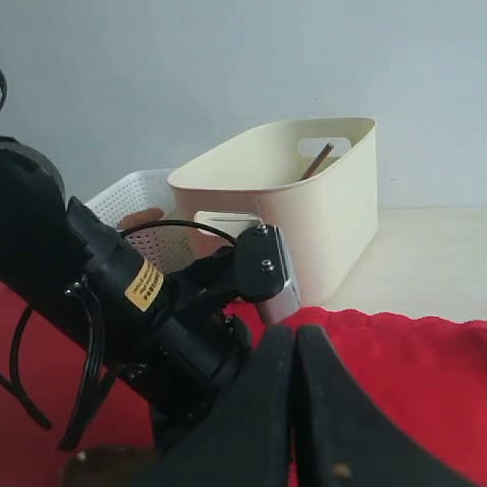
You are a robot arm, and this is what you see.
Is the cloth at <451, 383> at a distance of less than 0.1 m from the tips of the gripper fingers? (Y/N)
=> N
